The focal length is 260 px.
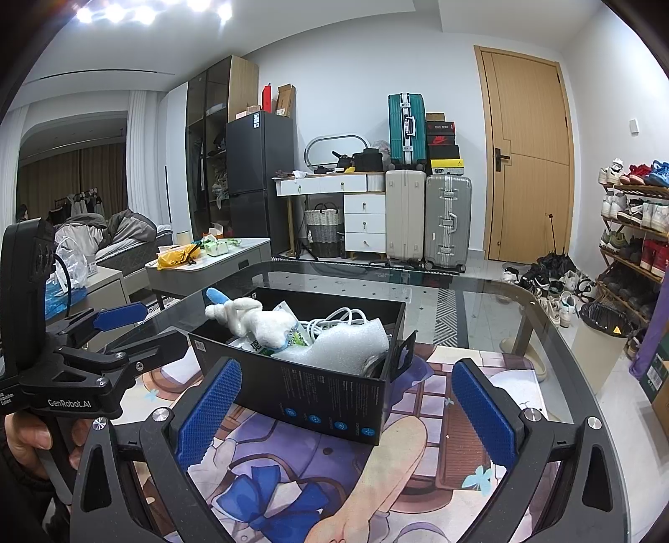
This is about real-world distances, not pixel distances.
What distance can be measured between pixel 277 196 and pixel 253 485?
2428mm

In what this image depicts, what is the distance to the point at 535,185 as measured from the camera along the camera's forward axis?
1.742m

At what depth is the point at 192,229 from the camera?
269.4 cm

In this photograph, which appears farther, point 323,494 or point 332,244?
point 332,244

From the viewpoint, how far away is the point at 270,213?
2238 mm

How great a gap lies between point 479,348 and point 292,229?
7.643ft

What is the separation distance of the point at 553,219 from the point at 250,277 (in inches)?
101.04

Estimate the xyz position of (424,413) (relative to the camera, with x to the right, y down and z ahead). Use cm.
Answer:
(7.0, 11.3, 20.6)

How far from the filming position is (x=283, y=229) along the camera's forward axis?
7.909 feet

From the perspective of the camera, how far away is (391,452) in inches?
6.68

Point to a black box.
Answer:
(326, 397)

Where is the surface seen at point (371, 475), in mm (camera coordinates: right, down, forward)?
(18, 136, 152)

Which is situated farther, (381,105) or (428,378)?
(381,105)

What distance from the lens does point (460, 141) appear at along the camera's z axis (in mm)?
1858

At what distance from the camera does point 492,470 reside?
13.7 cm

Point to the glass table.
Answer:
(481, 293)

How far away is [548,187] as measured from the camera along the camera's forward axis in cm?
169.4

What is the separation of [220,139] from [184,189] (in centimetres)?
79.3

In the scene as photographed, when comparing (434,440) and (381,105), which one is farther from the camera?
(381,105)

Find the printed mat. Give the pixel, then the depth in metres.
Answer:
(418,460), 0.161 metres

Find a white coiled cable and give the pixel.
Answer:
(343, 318)

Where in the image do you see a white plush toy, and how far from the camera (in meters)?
(259,322), 0.206 meters
